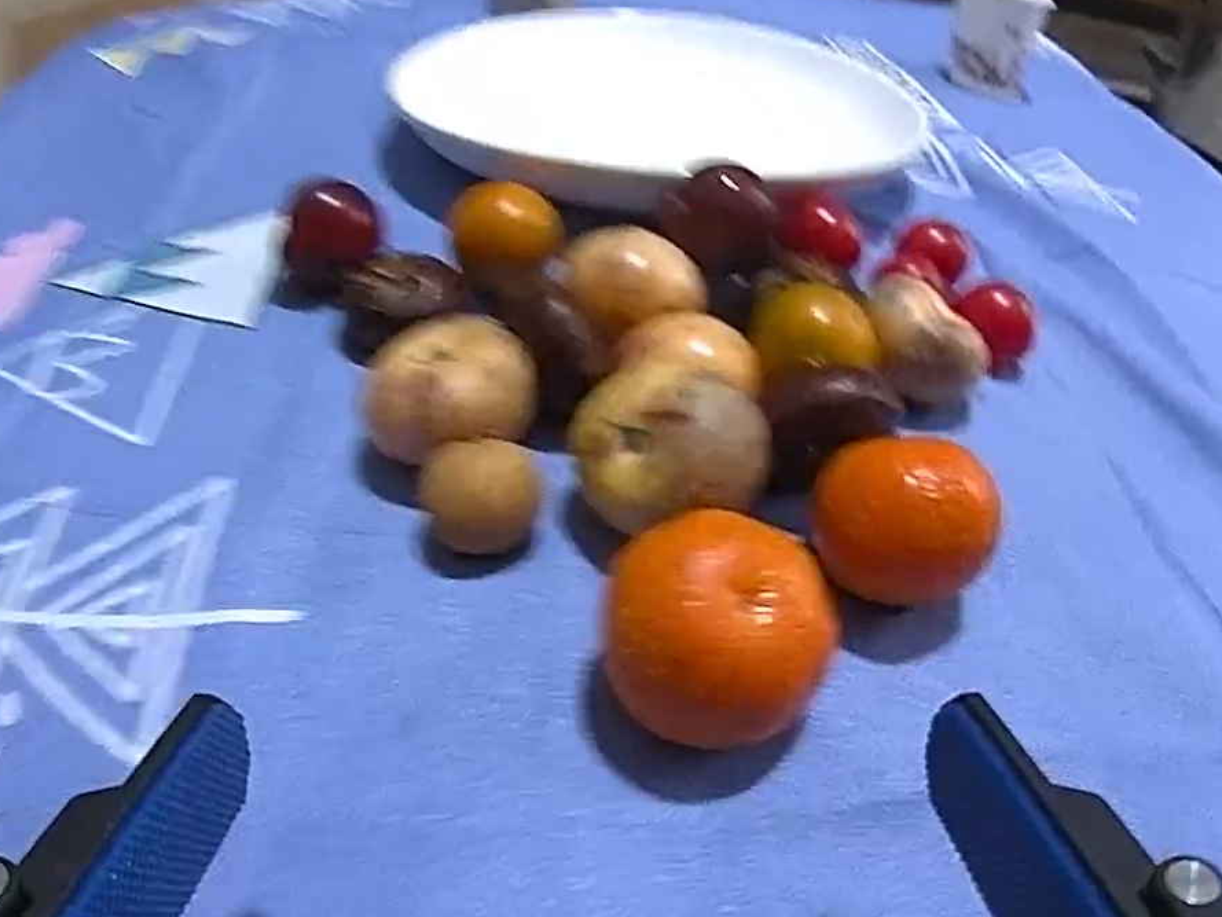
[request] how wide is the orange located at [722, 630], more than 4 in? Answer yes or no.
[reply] no
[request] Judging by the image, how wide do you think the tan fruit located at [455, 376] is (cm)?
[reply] approx. 4.5 cm
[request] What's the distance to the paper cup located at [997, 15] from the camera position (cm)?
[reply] approx. 45.8 cm
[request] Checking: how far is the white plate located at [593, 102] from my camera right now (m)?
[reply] approx. 0.417 m
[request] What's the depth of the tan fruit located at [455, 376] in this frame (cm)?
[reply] approx. 20.9 cm
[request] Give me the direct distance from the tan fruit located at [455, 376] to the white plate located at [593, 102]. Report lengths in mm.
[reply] approx. 271 mm
